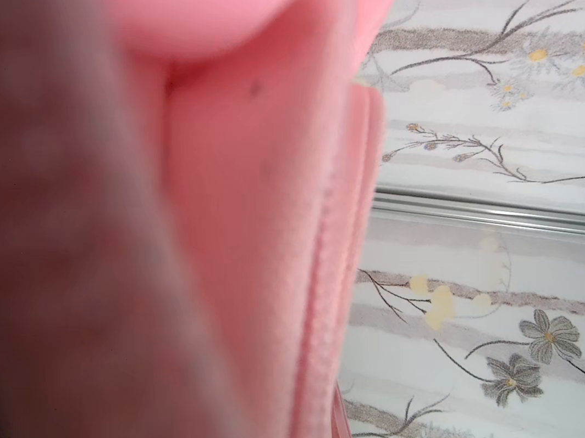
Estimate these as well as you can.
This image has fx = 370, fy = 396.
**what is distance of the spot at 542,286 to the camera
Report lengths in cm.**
Roughly 77.8 centimetres.

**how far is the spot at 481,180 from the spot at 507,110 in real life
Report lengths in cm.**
Roughly 19.1 centimetres.

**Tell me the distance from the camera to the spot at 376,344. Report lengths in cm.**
Roughly 76.5 centimetres.

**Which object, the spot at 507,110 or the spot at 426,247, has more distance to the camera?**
The spot at 426,247.

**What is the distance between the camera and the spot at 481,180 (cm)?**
Roughly 76.4 centimetres.

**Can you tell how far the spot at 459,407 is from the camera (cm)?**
Roughly 71.5 centimetres.

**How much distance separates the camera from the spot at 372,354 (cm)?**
Roughly 75.9 centimetres.

